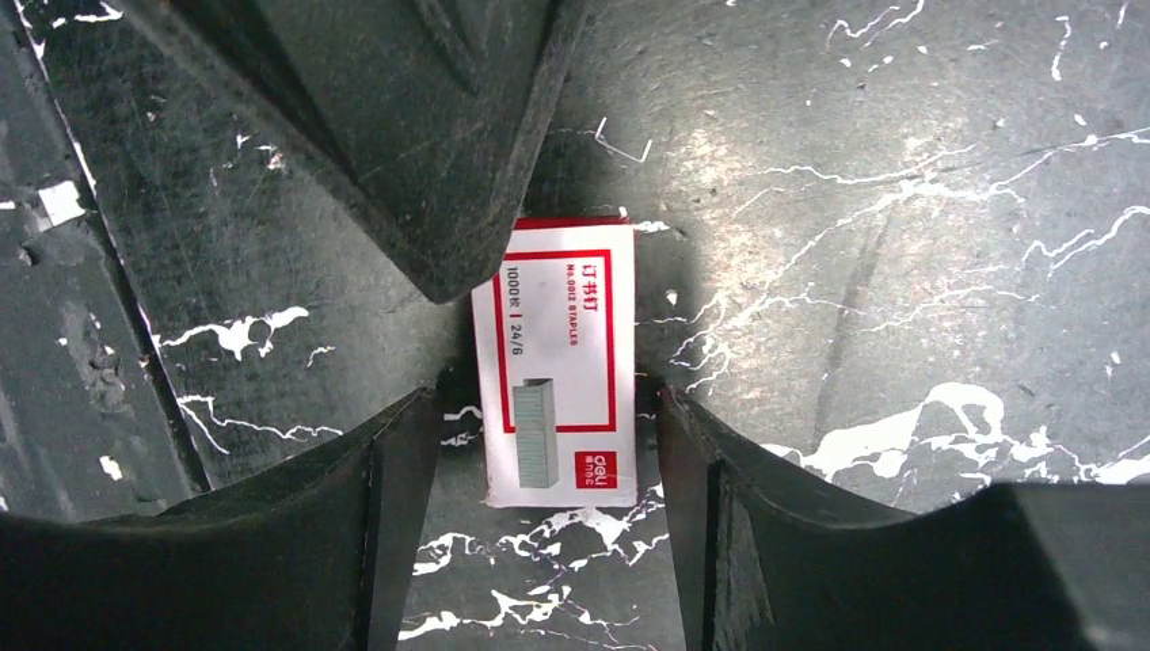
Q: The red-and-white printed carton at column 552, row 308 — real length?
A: Around 0.071 metres
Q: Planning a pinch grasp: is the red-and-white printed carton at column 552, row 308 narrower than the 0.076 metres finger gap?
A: Yes
